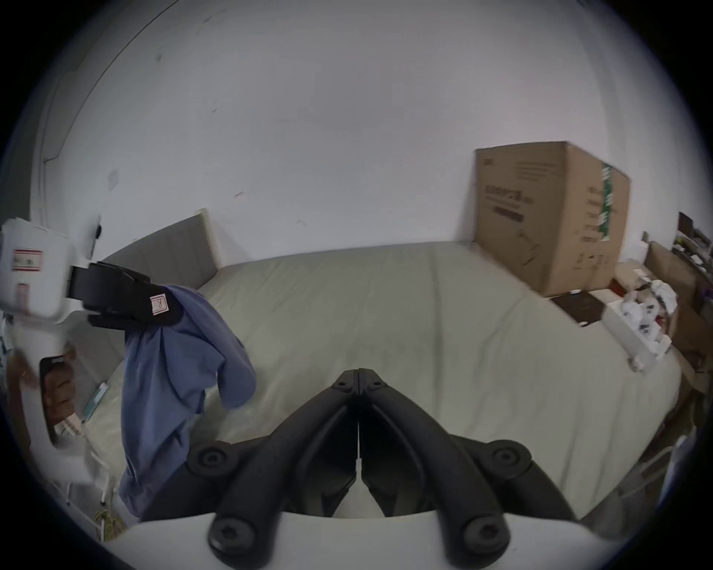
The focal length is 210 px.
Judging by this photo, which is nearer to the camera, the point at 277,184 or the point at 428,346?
the point at 428,346

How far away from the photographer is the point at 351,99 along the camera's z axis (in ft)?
2.42

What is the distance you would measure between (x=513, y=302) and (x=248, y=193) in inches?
49.64

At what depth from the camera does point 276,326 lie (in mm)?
562

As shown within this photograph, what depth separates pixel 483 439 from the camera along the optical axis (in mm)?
232

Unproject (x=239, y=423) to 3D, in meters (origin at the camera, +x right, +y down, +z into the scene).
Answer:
(-0.217, 0.257, 0.297)

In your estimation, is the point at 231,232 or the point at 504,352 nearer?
the point at 504,352

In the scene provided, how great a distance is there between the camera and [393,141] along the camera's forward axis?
0.84 metres

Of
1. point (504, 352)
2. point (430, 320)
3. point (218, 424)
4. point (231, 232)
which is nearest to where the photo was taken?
point (218, 424)

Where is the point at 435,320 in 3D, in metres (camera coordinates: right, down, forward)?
(0.199, 0.089, 0.506)

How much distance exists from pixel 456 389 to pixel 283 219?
1.05 m

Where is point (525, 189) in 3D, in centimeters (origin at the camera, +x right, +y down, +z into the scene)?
(60.0, -34.2, 53.8)

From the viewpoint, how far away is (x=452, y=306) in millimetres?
549

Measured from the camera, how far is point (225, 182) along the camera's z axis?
3.044 ft

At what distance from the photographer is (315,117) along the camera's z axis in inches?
30.89

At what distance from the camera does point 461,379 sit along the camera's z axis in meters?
0.34

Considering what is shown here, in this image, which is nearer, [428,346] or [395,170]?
[428,346]

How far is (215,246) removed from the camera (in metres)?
1.09

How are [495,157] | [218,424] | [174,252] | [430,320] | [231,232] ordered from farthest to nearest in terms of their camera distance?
1. [231,232]
2. [174,252]
3. [495,157]
4. [430,320]
5. [218,424]

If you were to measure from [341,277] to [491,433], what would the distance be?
673 mm

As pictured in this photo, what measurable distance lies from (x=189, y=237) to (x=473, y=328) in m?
1.28

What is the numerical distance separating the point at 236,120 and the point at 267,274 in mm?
861

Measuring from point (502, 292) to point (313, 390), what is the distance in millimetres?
613
